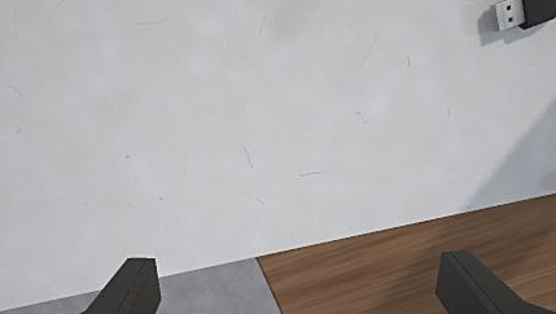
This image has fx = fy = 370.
### does the camera sit more than 10cm from the spot at pixel x=441, y=11
Yes or no?
Yes.

### does the camera sit more than 10cm from the plug near x=532, y=4
Yes or no?
Yes.

### does the camera sit more than 30cm from the spot at pixel x=316, y=44
Yes or no?
No.

